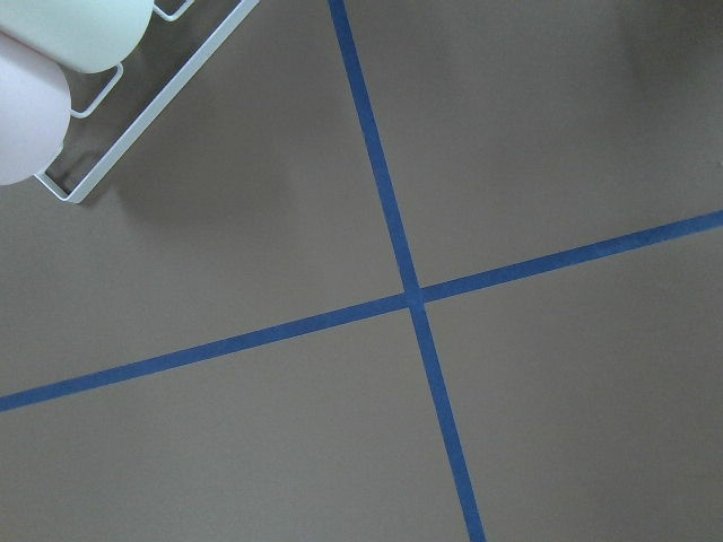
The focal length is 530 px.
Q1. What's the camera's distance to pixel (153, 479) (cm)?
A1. Approximately 35.7 cm

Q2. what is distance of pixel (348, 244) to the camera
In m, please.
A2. Approximately 0.346 m

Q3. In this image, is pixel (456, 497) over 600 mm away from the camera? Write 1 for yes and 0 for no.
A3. 0

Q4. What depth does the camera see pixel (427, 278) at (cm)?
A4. Approximately 34.2 cm

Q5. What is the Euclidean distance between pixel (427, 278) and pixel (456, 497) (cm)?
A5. Approximately 14.3 cm

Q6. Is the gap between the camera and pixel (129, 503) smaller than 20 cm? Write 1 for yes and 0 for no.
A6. 0

